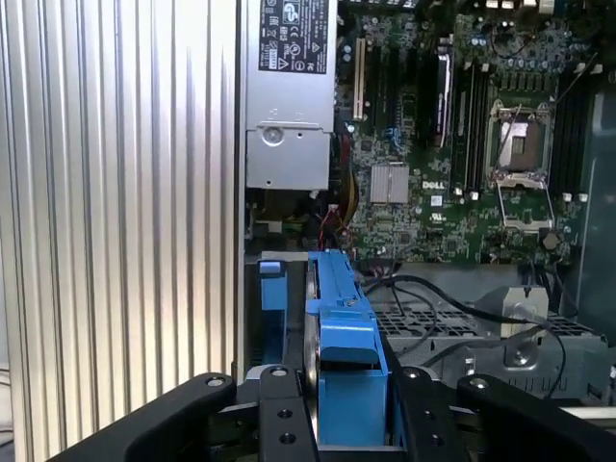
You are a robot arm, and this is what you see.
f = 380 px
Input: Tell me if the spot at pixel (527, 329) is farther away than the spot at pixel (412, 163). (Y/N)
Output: N
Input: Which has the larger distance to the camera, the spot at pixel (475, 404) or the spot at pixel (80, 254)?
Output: the spot at pixel (80, 254)
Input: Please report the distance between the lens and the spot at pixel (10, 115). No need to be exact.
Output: 0.42 m
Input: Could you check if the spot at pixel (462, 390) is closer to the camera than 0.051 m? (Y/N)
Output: N
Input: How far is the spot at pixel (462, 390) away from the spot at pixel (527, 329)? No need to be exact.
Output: 0.33 m
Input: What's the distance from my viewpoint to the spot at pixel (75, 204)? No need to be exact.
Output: 0.44 m
